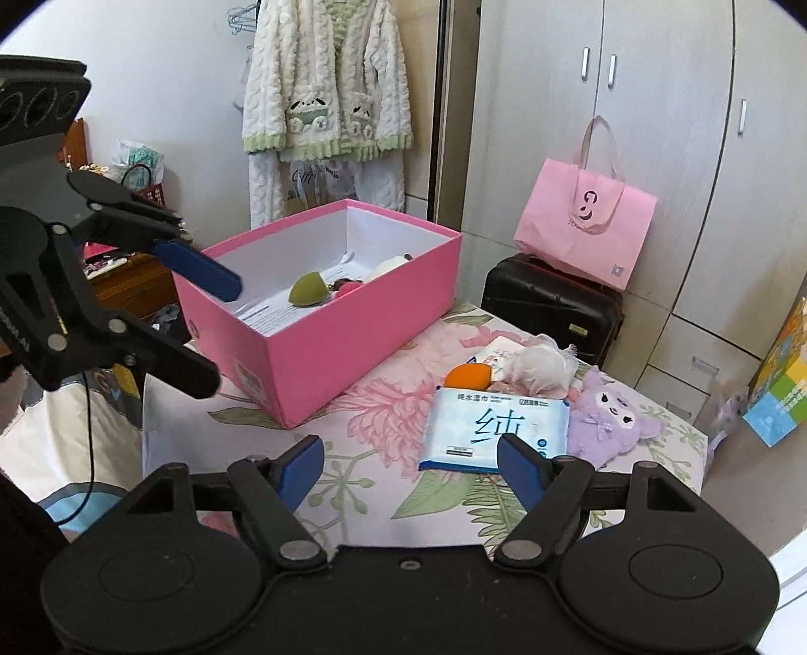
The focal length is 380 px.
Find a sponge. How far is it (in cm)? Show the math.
Location: (469, 376)
Edge pixels: (448, 373), (491, 378)
Size in the image = √((491 - 448)² + (378 - 373)²) = 43 px
Actual size ≈ 4.2 cm
Distance from the camera = focal length × actual size / size in the image = 380 × 4.2 / 43 = 37.1 cm
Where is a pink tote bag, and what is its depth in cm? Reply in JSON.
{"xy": [584, 221], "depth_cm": 79.8}
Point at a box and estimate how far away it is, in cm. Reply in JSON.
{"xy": [295, 360], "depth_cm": 29.9}
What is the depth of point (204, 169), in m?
1.279
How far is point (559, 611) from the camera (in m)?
0.041
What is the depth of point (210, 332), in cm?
34.5
